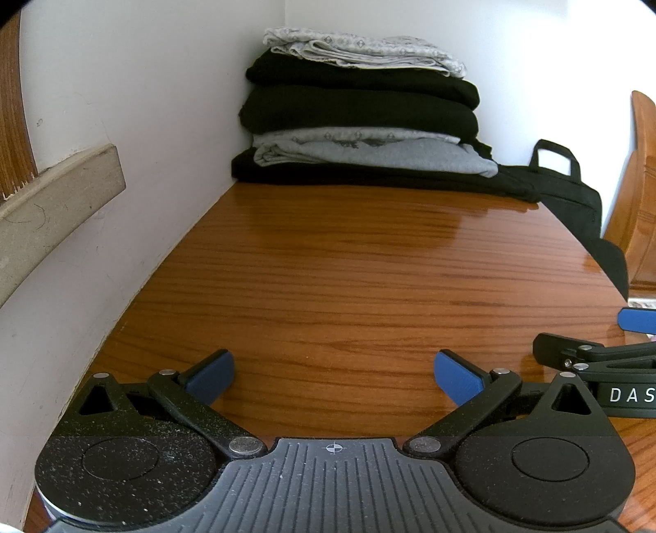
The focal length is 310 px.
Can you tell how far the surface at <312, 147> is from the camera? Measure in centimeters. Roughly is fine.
36
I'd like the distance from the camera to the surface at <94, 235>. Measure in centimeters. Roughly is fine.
15
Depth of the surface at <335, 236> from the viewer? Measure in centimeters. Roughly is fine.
25
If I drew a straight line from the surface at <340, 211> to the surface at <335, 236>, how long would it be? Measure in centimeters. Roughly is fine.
5
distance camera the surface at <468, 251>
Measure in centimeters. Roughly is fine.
24
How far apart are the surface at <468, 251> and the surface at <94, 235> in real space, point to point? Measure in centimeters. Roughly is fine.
28
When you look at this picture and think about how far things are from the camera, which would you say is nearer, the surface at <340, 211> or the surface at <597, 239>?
surface at <340, 211>
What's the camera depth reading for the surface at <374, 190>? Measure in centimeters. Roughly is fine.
34
